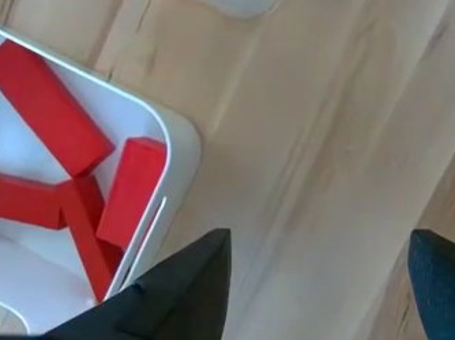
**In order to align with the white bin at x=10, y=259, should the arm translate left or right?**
The white bin at x=10, y=259? left.

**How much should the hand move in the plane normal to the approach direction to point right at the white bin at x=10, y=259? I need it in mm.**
Move the gripper 183 mm to the left and 86 mm down.

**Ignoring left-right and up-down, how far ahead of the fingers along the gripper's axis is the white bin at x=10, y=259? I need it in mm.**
I'd say 141 mm.

